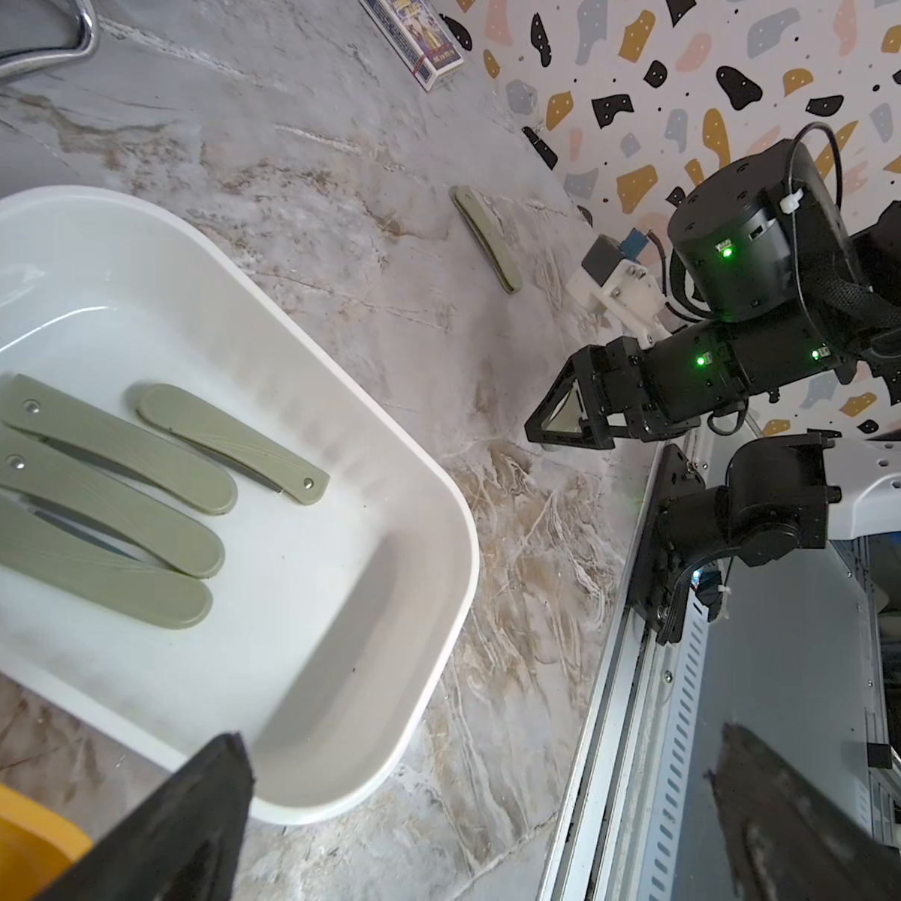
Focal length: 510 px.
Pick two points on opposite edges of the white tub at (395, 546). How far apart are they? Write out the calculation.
Physical size ≈ 16.5 cm
Edges: (0, 672), (241, 270)
Size in the image = √((241 − 0)² + (672 − 270)²) = 469 px
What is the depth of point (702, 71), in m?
0.515
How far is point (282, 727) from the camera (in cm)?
24.4
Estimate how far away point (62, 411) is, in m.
0.220
